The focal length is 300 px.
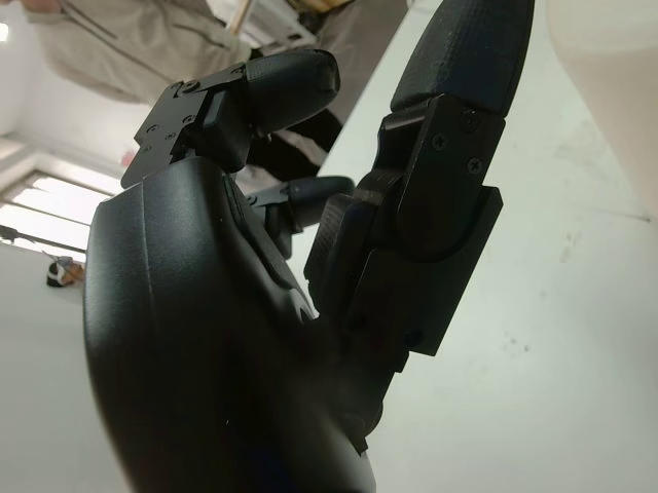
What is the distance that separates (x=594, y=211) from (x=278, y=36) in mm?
2815

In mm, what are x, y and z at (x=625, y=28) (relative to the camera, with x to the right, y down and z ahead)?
(94, -65, 89)

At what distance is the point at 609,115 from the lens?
120mm

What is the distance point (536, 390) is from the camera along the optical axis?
0.21 metres

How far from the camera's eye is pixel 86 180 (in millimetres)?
3467

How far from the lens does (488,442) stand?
0.22 meters

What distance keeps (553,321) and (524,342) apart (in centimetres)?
2.4

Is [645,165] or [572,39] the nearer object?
[572,39]

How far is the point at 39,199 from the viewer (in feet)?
10.24

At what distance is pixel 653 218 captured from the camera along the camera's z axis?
18.5 cm

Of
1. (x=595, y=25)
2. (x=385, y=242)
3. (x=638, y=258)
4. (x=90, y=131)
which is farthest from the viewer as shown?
(x=90, y=131)

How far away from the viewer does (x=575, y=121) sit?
0.24 m

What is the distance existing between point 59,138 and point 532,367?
14.213 feet

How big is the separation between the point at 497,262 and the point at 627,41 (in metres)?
0.19

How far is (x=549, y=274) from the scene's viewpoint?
0.22m

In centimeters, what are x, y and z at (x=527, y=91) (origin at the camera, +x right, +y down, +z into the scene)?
(19.4, -13.8, 28.5)

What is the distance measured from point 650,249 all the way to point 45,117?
4.30 meters

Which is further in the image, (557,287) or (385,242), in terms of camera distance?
(557,287)

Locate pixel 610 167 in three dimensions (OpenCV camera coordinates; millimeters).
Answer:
(205, -50, 213)

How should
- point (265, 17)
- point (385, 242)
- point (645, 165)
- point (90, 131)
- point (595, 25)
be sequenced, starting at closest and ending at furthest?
point (385, 242)
point (595, 25)
point (645, 165)
point (265, 17)
point (90, 131)

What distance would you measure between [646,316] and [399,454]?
0.688ft

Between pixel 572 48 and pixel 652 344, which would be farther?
pixel 652 344

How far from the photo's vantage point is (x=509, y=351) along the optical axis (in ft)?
0.74
